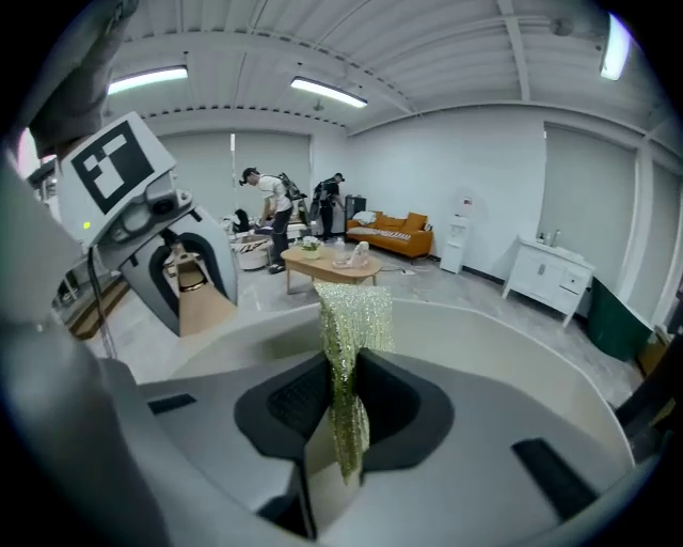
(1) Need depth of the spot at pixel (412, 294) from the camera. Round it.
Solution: 180 centimeters
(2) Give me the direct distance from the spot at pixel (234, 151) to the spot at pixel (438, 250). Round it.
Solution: 455 centimeters
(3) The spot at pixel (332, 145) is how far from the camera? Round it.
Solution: 343 centimeters
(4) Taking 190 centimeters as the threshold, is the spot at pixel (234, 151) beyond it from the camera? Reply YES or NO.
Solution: YES
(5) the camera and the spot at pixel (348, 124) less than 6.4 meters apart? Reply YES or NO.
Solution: YES
